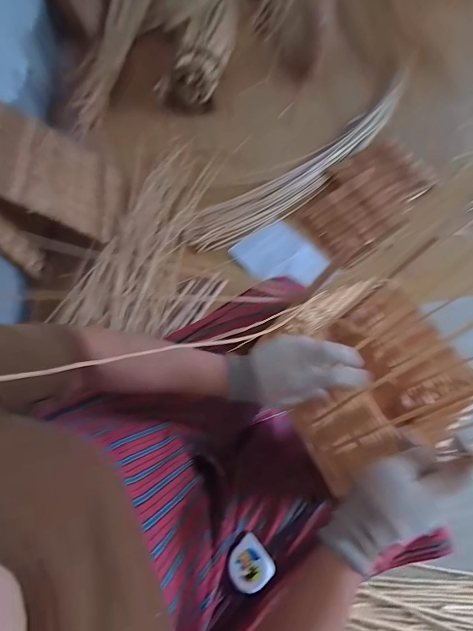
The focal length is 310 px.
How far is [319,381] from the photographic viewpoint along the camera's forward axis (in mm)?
380

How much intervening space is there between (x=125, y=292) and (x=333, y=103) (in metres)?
1.239

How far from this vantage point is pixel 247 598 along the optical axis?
0.388 metres

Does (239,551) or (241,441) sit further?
(241,441)

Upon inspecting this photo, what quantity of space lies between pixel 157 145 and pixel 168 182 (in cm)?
30.1

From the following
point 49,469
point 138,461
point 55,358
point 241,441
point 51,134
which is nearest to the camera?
point 49,469

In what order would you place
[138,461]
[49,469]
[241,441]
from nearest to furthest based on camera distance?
[49,469]
[138,461]
[241,441]

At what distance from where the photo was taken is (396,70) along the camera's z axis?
1482mm

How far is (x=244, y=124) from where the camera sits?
1.277m

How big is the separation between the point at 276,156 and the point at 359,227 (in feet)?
1.961

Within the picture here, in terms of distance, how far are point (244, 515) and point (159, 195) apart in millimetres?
990

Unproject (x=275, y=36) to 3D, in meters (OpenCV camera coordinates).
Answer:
(0.175, -1.256, 1.399)

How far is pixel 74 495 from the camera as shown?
0.677 feet

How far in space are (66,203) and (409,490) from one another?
3.399 ft

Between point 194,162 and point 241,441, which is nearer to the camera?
point 241,441

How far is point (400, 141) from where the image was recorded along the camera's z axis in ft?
3.850

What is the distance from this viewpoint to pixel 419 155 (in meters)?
1.201

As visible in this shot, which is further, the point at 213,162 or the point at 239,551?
the point at 213,162

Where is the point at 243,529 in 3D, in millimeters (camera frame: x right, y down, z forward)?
(10, 297, 432)

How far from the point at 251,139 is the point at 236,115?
0.385ft

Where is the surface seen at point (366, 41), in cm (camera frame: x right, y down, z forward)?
(61.0, -128.8, 146.1)

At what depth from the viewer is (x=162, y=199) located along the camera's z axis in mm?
1086

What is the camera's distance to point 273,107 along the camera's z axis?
1.281 m
